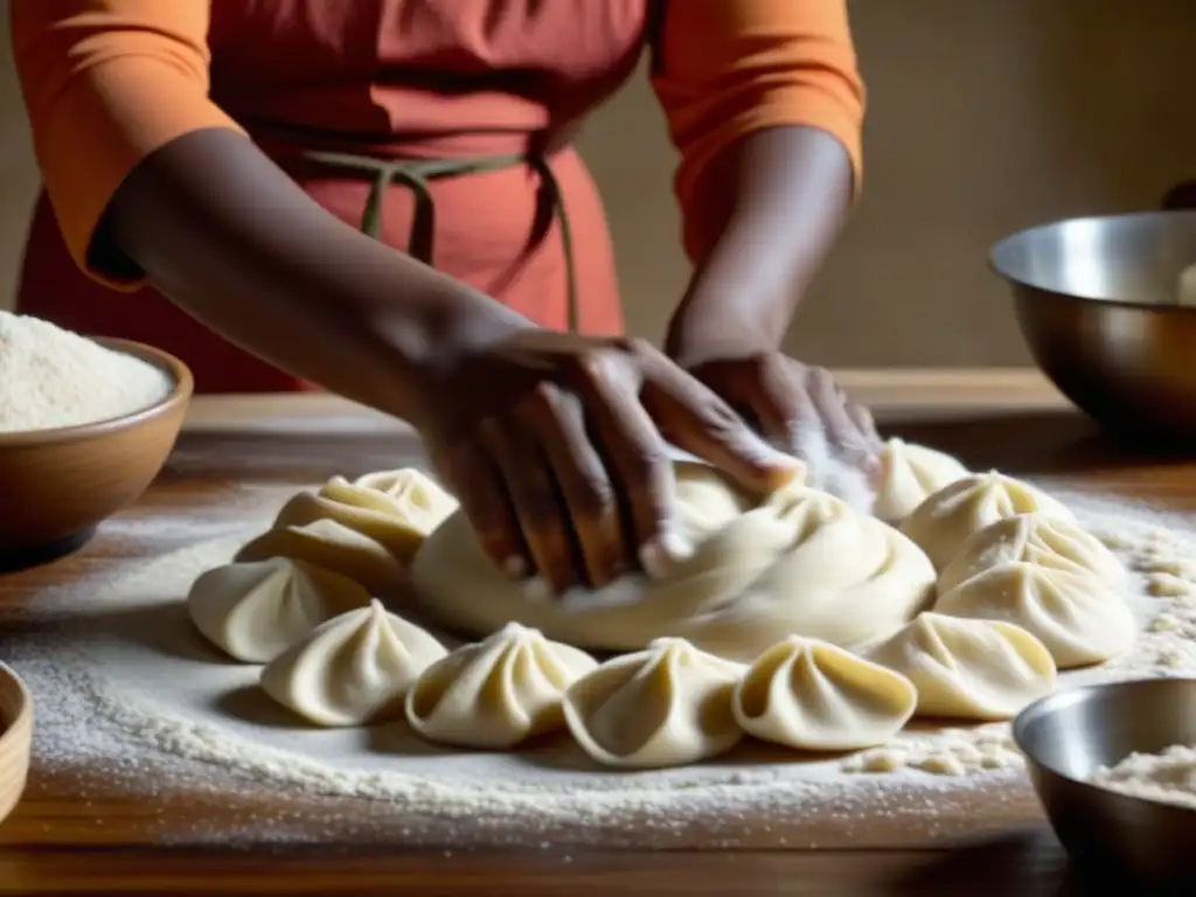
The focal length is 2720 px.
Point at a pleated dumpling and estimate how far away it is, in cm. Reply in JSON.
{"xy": [1049, 609], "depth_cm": 125.7}
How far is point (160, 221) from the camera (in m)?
1.417
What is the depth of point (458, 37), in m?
1.617
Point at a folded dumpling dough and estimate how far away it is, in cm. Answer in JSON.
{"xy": [709, 586], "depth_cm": 124.7}
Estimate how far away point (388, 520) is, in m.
1.390
